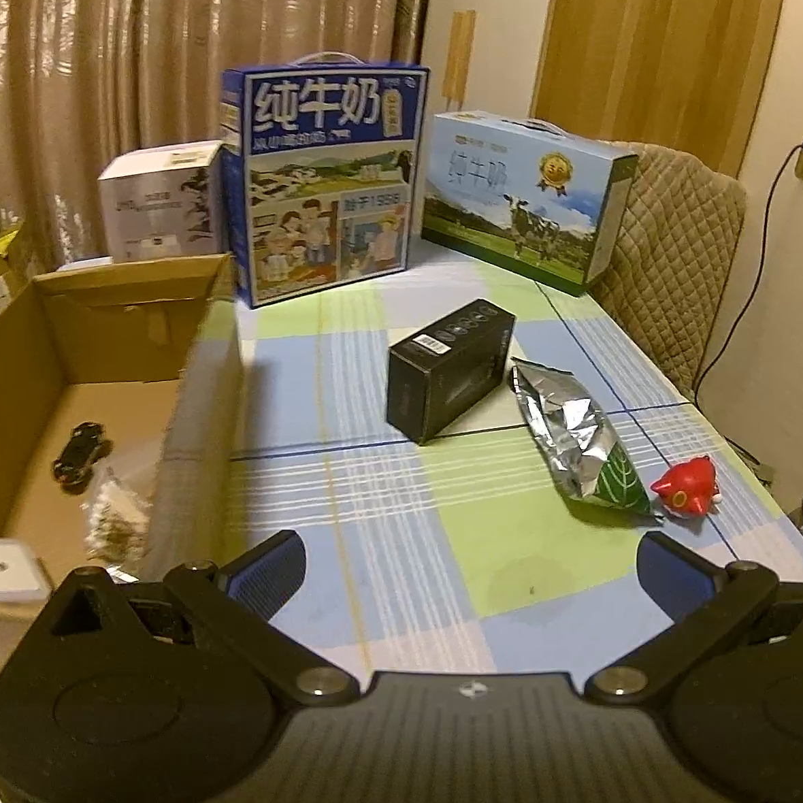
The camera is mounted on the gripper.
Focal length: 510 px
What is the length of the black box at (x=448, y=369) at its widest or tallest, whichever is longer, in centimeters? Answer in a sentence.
The estimated length of the black box at (x=448, y=369) is 14.6 centimeters.
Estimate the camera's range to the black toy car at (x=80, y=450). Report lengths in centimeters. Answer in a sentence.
Along the camera's viewing axis, the black toy car at (x=80, y=450) is 32.8 centimeters out.
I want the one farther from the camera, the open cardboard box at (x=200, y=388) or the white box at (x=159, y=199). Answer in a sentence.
Comparing the open cardboard box at (x=200, y=388) with the white box at (x=159, y=199), the object at greater depth is the white box.
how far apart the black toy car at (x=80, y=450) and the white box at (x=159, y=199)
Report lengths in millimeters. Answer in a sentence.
The 3D distance between the black toy car at (x=80, y=450) and the white box at (x=159, y=199) comes to 282 millimeters.
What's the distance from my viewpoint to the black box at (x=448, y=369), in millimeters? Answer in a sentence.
The black box at (x=448, y=369) lies at roughly 403 millimeters from the camera.
